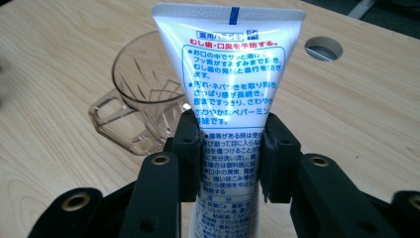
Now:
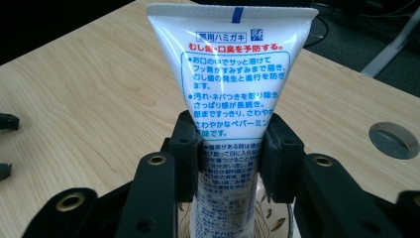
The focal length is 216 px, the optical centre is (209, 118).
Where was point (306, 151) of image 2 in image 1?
hidden
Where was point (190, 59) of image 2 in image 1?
moved
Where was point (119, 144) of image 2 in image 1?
[94, 72]
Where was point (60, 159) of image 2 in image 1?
[43, 88]
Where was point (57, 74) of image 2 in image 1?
[30, 24]
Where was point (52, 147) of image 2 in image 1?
[33, 80]
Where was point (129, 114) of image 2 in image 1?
[101, 50]
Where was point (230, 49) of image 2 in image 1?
moved
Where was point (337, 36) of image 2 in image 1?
out of view
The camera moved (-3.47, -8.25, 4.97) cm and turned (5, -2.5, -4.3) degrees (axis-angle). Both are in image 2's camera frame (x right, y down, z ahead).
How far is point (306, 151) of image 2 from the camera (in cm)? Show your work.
Same point in image 1: hidden, so can't triangulate
Depth by eye ~ 24.5 cm
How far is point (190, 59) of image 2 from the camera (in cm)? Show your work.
Same point in image 1: it moved, so can't triangulate
Depth by eye ~ 7.7 cm
